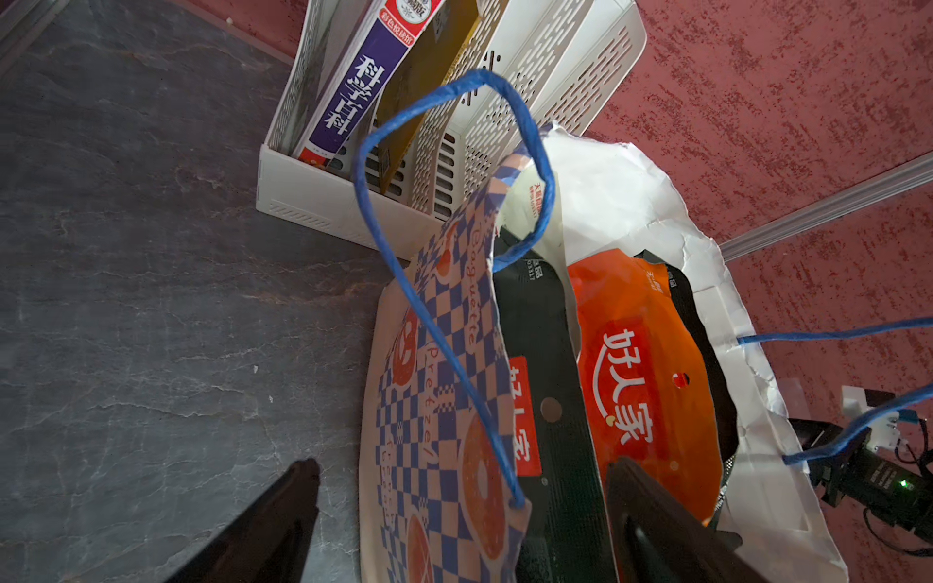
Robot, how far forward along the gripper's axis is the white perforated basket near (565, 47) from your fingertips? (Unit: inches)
14.3 in.

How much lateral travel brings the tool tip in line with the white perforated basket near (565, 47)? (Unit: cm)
Right 11.1 cm.

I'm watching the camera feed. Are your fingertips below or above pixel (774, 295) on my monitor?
Below.

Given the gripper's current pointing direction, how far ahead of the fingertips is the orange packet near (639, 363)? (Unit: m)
0.103 m.

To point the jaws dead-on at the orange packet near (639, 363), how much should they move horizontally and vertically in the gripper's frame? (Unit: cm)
Right 11.2 cm, down 4.5 cm.

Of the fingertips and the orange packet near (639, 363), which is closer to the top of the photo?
The orange packet near (639, 363).

